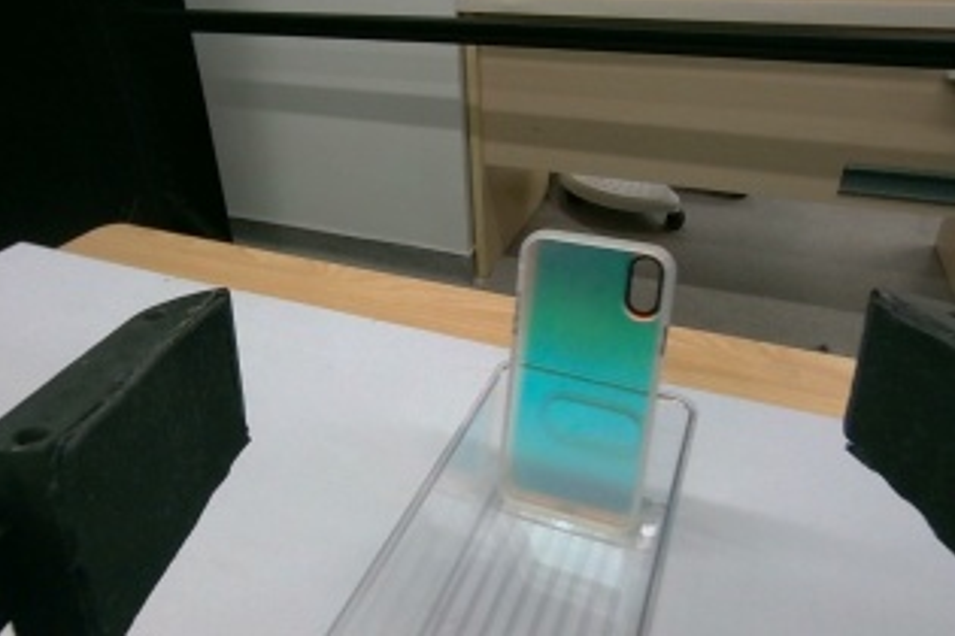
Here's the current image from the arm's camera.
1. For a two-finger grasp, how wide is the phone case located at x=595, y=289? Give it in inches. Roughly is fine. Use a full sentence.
Side to side, the width of the phone case located at x=595, y=289 is about 3 in.
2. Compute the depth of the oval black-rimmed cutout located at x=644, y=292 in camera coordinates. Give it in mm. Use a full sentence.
The camera sees the oval black-rimmed cutout located at x=644, y=292 at a depth of 309 mm.
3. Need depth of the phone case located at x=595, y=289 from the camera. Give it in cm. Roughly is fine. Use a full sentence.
The phone case located at x=595, y=289 has a depth from the camera of 32 cm.
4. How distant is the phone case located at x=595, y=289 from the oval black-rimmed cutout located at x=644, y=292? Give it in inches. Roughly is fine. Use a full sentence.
Between the oval black-rimmed cutout located at x=644, y=292 and the phone case located at x=595, y=289, the distance is 1 in.
